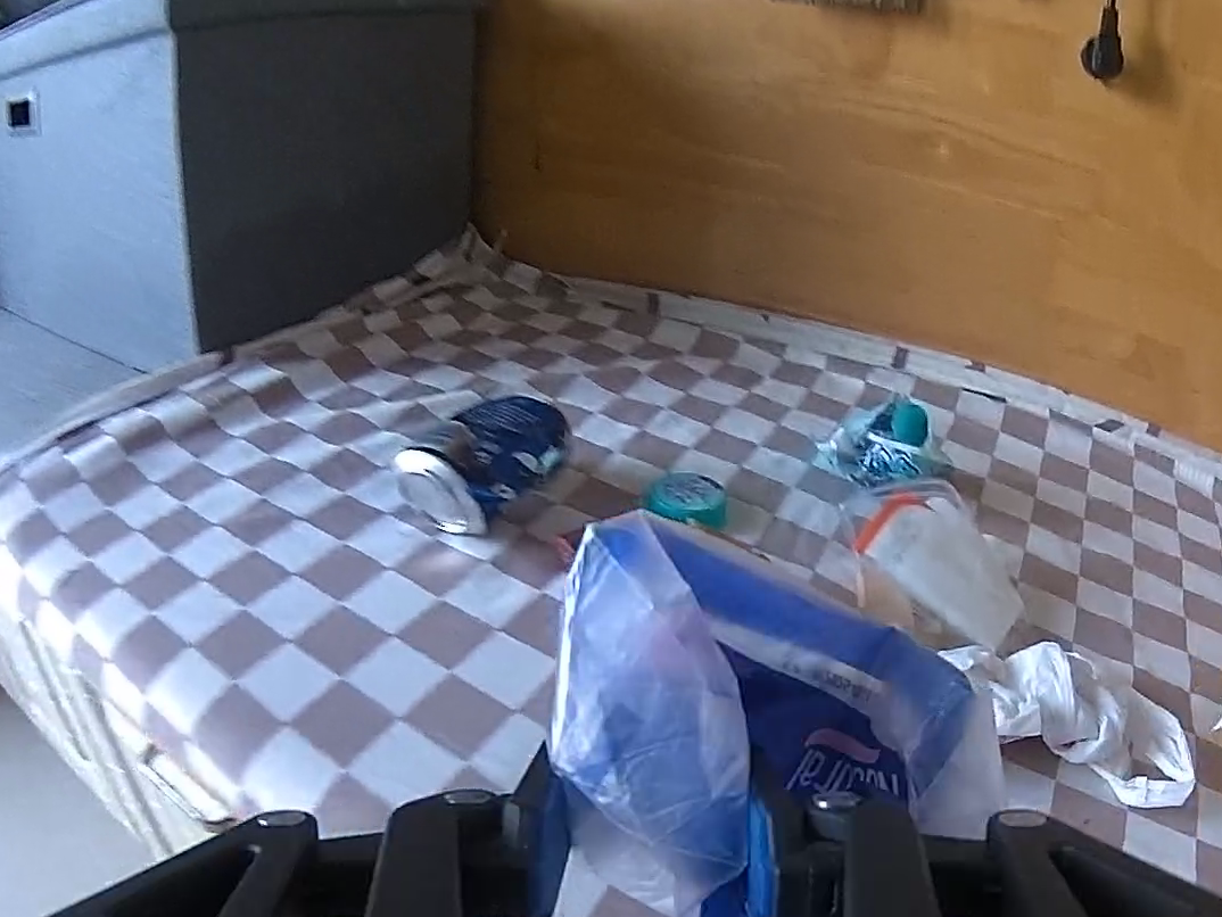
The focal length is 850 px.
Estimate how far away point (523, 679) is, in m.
0.39
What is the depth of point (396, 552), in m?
0.47
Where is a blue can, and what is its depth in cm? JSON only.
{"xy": [490, 456], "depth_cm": 47.4}
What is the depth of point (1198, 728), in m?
0.39
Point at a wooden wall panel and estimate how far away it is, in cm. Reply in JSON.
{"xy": [997, 189], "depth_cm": 60.4}
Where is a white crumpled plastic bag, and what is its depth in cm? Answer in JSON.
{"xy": [1076, 712], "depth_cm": 34.5}
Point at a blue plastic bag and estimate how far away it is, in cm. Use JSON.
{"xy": [655, 701], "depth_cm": 12.0}
